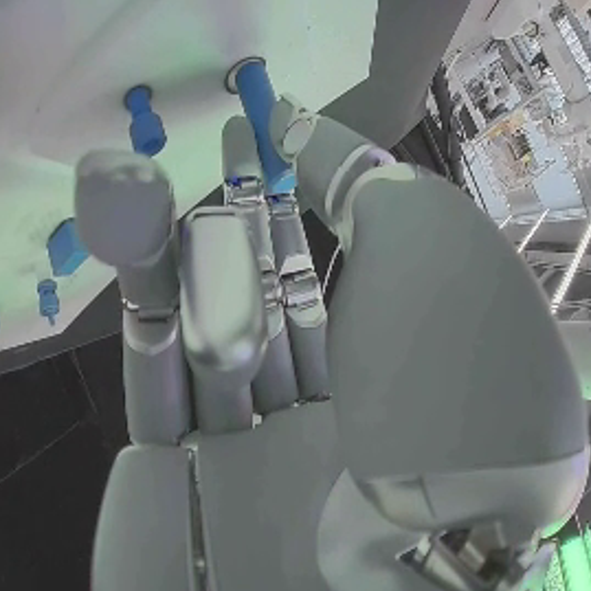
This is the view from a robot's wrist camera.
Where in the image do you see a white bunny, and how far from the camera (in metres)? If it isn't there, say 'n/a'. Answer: n/a
